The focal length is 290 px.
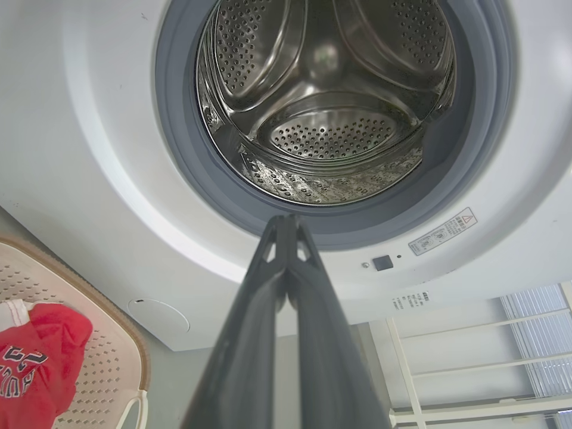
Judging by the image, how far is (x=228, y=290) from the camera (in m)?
0.45

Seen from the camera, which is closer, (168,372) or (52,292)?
(52,292)

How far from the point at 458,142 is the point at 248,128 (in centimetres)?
52.7

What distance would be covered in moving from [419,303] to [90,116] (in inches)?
18.50

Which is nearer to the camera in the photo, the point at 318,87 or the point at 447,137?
the point at 447,137

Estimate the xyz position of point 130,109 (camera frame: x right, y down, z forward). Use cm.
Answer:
(-17.0, -11.4, 31.8)

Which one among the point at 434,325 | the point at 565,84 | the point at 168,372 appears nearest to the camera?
the point at 565,84

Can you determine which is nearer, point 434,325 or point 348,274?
point 348,274

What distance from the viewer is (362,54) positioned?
0.58 meters

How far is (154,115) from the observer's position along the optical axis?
31.9 cm

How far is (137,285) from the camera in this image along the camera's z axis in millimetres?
477

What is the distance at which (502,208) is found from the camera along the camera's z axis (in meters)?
0.32

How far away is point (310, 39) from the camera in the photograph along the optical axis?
582 mm

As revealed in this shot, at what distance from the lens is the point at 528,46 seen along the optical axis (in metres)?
0.23

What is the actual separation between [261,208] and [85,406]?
36.8 cm

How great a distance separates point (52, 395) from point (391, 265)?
1.342ft

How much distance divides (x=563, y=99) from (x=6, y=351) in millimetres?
566

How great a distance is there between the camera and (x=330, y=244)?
0.39 metres

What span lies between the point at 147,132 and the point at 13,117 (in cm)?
15.1

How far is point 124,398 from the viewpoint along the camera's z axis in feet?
1.30

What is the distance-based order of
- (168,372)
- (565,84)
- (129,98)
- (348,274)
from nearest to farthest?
(565,84) < (129,98) < (348,274) < (168,372)

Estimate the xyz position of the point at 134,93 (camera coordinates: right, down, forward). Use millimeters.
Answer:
(-159, -128, 306)

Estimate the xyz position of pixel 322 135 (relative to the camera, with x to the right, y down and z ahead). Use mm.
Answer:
(89, -192, 710)
